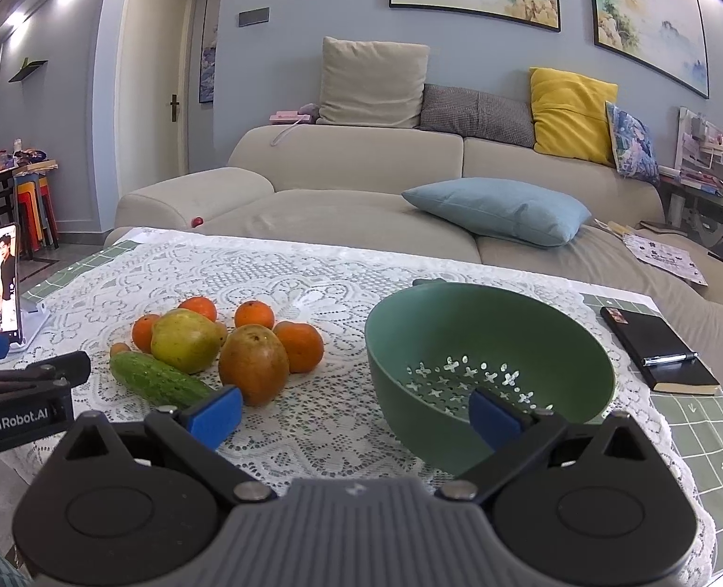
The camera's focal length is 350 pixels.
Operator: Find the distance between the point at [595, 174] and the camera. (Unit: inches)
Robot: About 46.0 inches.
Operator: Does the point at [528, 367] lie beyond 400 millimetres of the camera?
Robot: No.
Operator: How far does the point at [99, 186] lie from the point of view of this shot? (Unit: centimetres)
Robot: About 185.1 centimetres.
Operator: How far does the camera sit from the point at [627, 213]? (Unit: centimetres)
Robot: About 116.1 centimetres.
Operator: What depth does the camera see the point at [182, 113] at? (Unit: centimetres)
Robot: About 254.0 centimetres.
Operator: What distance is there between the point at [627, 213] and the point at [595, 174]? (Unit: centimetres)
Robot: About 22.6 centimetres.
